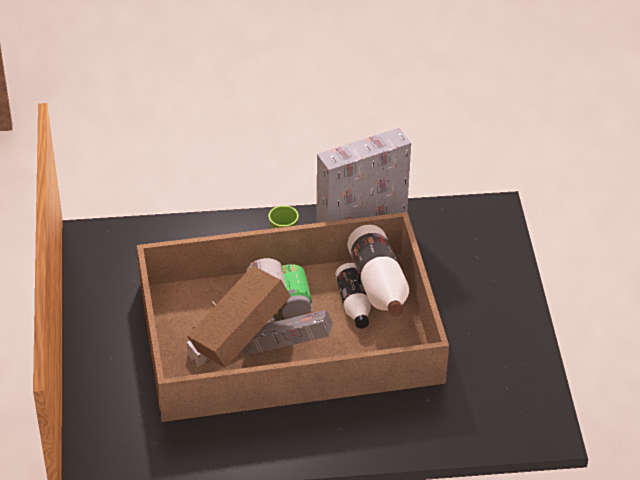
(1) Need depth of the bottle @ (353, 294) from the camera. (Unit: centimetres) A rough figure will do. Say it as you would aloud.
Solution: three hundred eighty-two centimetres
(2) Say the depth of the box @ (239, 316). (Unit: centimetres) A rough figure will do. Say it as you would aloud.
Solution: three hundred sixty-three centimetres
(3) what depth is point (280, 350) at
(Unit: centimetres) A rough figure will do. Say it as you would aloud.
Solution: three hundred seventy-eight centimetres
